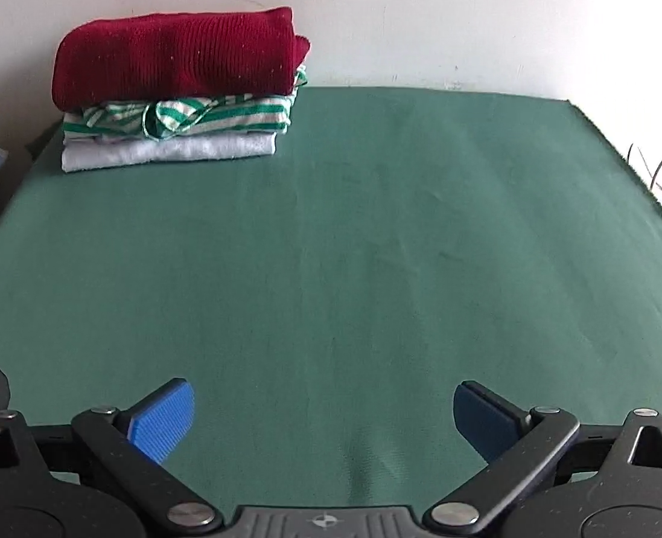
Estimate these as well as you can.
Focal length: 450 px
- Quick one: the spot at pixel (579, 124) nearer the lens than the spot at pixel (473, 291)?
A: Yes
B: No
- B: No
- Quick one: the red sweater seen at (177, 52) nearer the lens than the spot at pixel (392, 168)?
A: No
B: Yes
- B: Yes
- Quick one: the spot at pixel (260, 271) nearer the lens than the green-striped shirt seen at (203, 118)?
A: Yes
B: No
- A: Yes
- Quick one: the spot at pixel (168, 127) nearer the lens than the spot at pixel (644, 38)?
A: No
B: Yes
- B: Yes
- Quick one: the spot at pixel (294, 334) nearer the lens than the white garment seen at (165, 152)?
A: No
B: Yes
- B: Yes
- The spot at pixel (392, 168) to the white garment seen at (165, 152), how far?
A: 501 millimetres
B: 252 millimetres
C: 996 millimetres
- B: 252 millimetres
